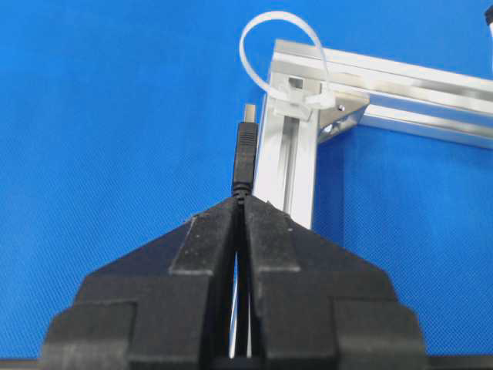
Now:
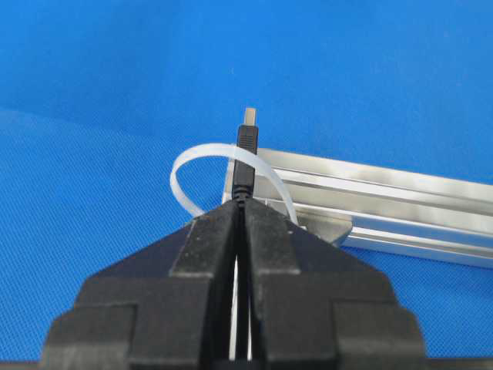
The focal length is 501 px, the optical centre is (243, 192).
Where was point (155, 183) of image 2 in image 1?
[214, 74]
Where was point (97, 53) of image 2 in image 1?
out of view
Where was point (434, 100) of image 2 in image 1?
[440, 23]
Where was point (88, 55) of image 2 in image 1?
out of view
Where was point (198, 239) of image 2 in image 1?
on the gripper
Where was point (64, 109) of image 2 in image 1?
[140, 18]
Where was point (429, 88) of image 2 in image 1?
[436, 14]
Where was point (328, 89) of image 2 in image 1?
[352, 11]
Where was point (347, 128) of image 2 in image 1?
[367, 41]
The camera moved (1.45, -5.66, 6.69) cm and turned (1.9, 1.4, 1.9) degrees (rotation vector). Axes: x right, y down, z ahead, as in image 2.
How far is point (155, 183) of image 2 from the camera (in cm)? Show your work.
Match in image 1: (214, 74)
Lens distortion: small
Without the rotation = (214, 74) rotated by (-1.9, -1.4, -1.9) degrees = (198, 92)
Parallax in y = 92 - 183 = -91 px
Pixels from centre = 92 - 192 = -100 px
Depth = (focal length * move down - pixels from centre * move ahead) / parallax = (501 * (-5.66) - (-100) * 6.69) / (-91) = (-2835.66 - (-669)) / (-91) = -2166.66 / (-91) = 23.8 cm
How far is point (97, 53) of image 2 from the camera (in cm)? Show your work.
Match in image 1: out of view, so can't triangulate
Depth ≈ 28.3 cm
